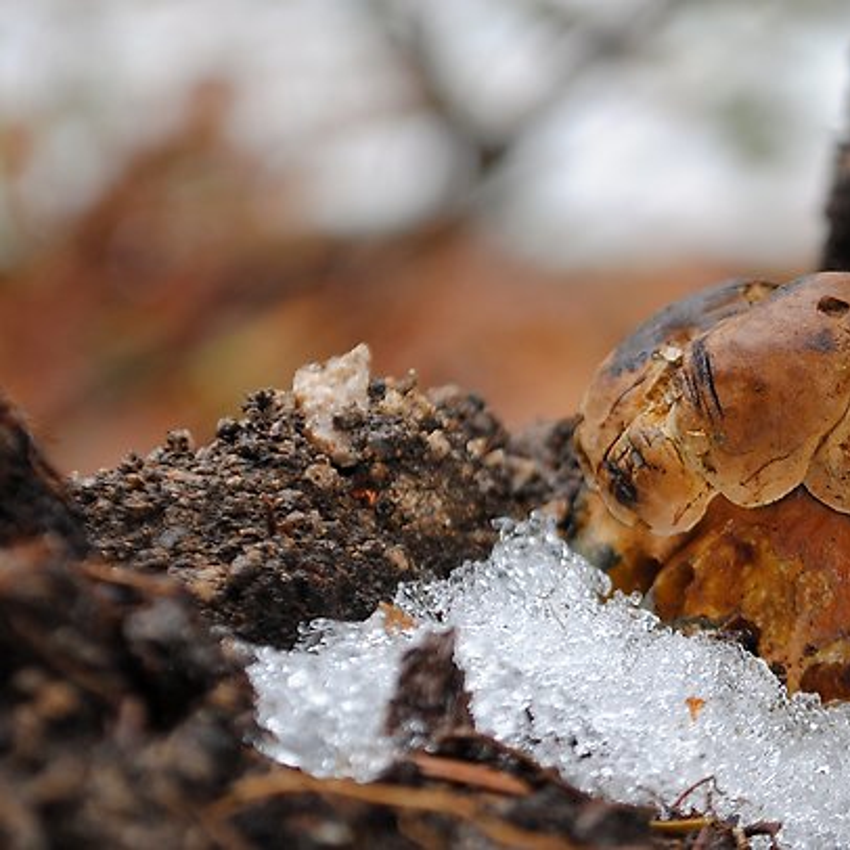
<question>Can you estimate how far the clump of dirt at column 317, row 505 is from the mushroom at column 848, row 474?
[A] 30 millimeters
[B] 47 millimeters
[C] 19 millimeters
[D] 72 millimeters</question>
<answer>[D] 72 millimeters</answer>
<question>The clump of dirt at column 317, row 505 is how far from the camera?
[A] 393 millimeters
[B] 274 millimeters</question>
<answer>[B] 274 millimeters</answer>
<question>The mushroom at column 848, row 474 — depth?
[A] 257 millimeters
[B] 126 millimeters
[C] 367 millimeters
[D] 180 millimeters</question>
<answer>[A] 257 millimeters</answer>
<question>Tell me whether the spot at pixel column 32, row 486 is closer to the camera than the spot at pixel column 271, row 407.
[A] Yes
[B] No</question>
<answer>[A] Yes</answer>
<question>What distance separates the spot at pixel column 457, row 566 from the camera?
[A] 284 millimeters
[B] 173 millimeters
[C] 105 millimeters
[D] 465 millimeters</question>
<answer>[A] 284 millimeters</answer>
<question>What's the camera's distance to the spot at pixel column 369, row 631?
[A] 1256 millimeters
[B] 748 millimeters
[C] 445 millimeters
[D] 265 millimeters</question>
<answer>[D] 265 millimeters</answer>
